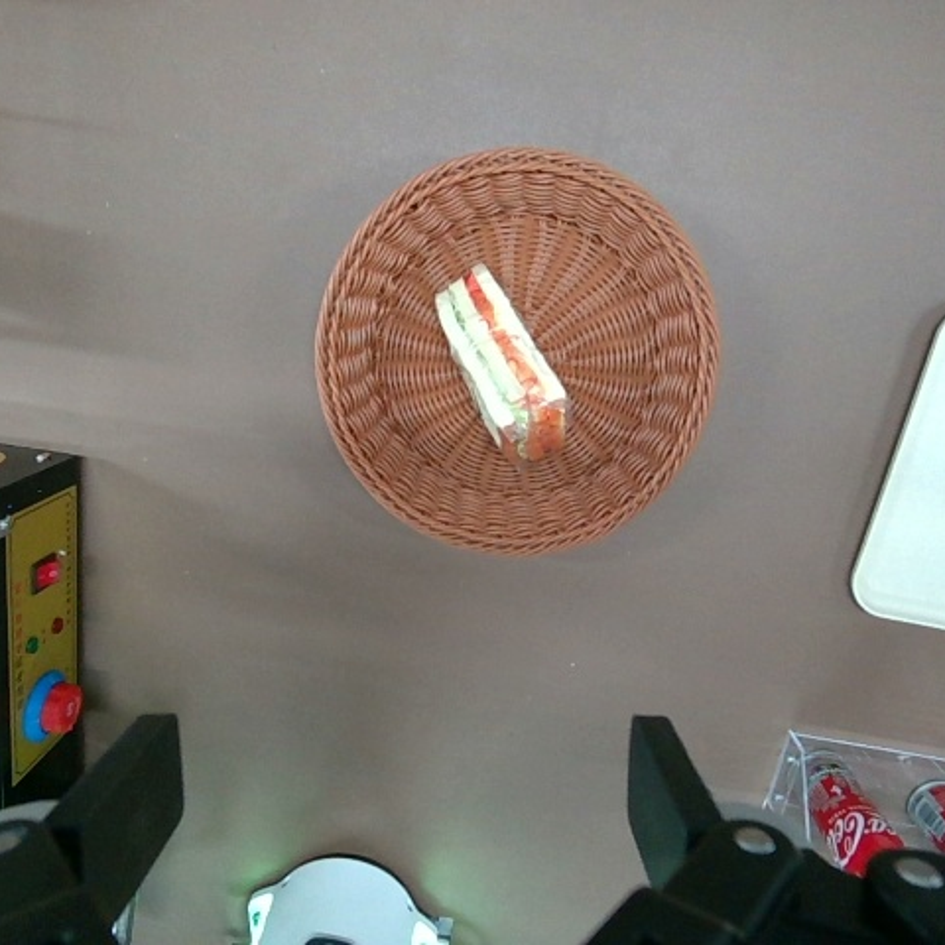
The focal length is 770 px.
| the basket located at x=516, y=353 left/right of gripper | right |
| the basket located at x=516, y=353 camera distance | 20.0 inches |
| vertical aim offset for the basket located at x=516, y=353, gripper frame | 3.1 inches up |
